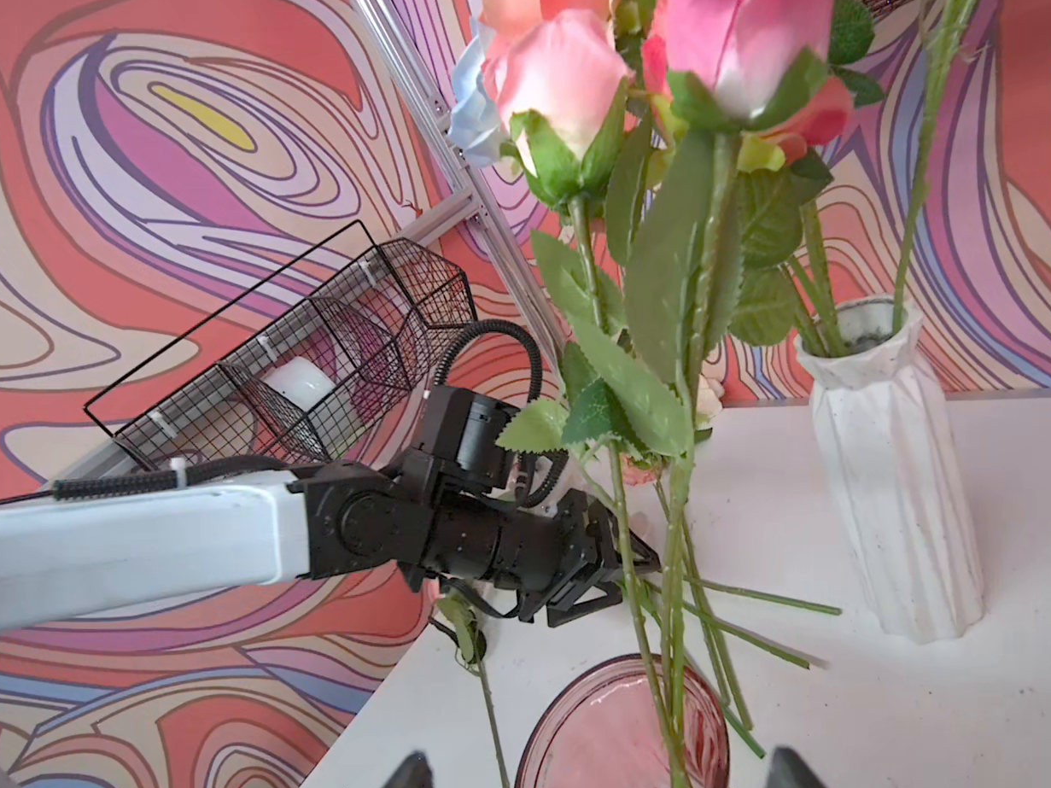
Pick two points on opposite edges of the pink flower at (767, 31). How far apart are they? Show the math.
Actual span ~ 3.9 cm
Edge pixels: (664, 31), (828, 31)
Span in the image = 828 - 664 = 164 px
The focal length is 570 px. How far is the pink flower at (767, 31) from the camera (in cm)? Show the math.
Depth = focal length * actual span / span in the image = 570 * 3.9 / 164 = 13.6 cm
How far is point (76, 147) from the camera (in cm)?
56.0
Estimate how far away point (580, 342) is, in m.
0.20
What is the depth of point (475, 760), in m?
0.55
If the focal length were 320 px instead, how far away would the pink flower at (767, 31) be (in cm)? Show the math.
Depth = focal length * actual span / span in the image = 320 * 3.9 / 164 = 7.6 cm
